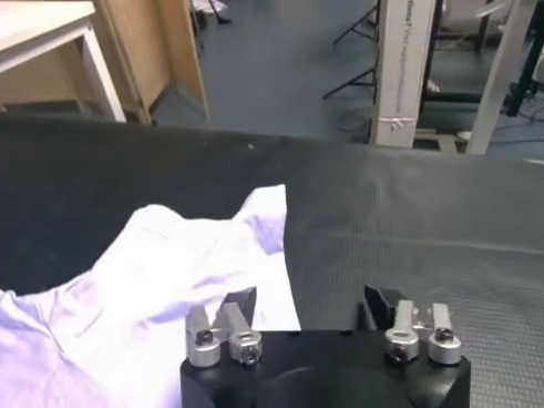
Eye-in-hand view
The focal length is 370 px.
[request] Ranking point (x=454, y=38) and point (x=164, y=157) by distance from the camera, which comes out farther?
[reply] Point (x=454, y=38).
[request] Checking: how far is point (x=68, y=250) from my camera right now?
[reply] 1.0 feet.
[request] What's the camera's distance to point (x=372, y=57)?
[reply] 8.8 feet.
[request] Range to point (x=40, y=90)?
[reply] 7.3 feet.
